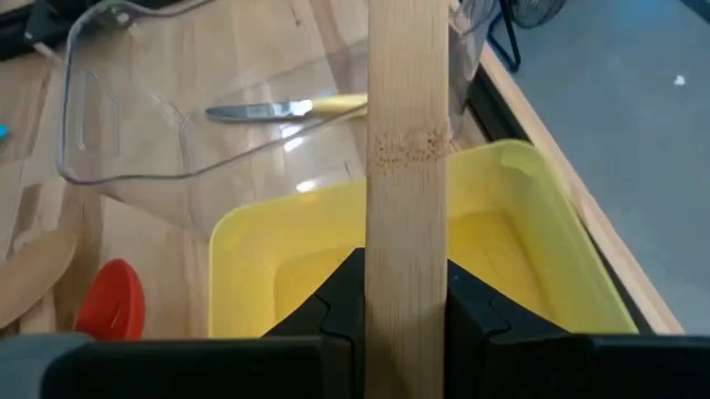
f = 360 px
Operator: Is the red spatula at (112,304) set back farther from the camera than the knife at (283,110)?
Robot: No.
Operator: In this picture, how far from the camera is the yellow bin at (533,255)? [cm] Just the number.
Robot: 22.4
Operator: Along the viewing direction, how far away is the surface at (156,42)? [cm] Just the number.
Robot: 42.0
